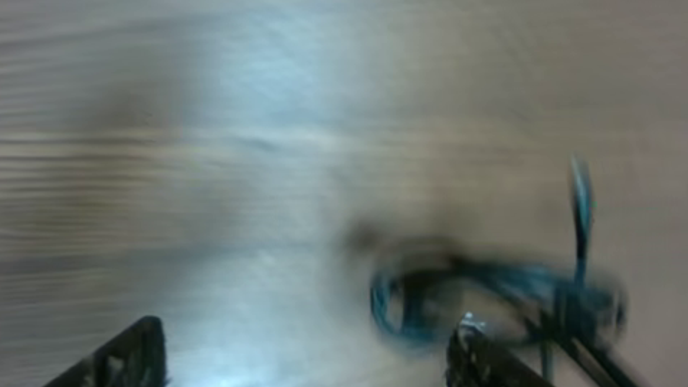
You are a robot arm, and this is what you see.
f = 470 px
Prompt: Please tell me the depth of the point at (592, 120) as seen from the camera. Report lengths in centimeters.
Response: 36.7 centimeters

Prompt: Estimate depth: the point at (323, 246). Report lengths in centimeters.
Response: 31.5 centimeters

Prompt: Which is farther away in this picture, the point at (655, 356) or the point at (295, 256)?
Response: the point at (655, 356)

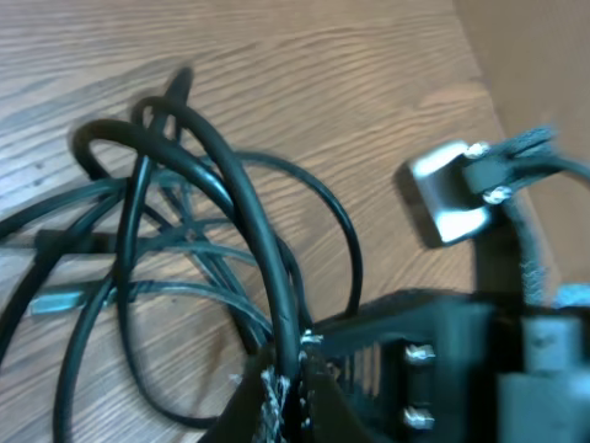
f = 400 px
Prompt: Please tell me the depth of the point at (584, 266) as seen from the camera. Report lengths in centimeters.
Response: 75.0 centimeters

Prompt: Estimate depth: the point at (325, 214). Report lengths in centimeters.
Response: 40.8 centimeters

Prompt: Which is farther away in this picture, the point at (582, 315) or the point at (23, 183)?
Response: the point at (23, 183)

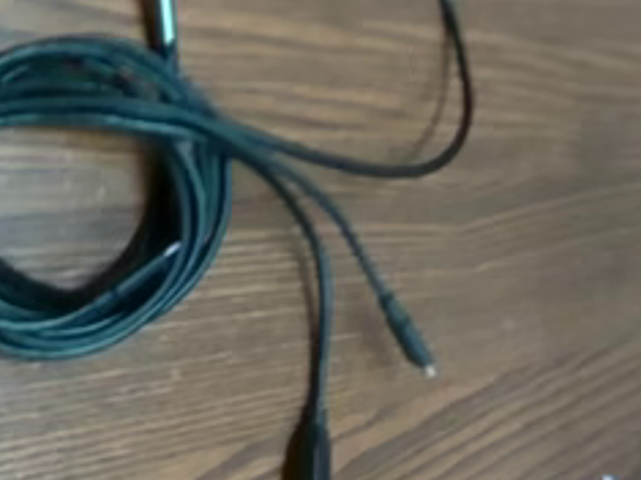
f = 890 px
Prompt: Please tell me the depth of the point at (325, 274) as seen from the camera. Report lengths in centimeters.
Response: 35.8 centimeters

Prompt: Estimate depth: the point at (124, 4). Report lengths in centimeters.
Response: 30.4 centimeters

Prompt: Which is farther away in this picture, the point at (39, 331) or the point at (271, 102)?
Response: the point at (271, 102)

